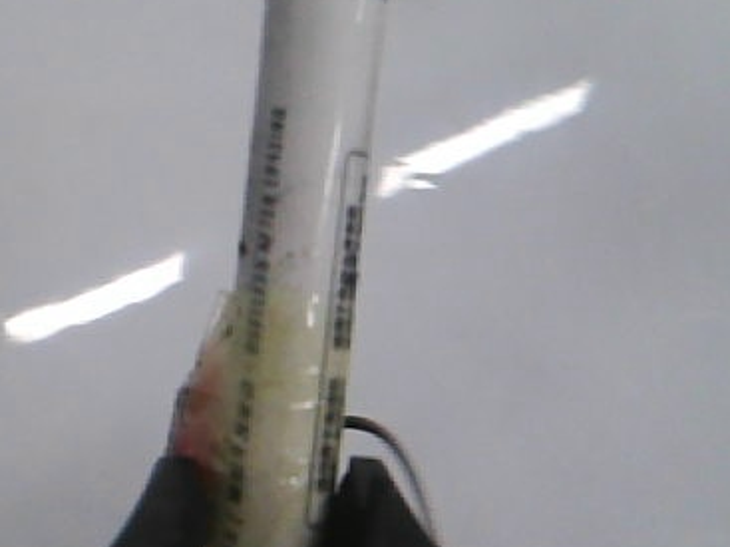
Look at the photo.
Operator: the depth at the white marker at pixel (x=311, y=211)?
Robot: About 0.102 m.
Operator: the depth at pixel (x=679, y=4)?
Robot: About 0.342 m.
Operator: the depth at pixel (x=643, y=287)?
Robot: About 0.328 m.
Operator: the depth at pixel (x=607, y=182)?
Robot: About 0.321 m.
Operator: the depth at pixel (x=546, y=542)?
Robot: About 0.303 m.
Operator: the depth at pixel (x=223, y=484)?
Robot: About 0.101 m.
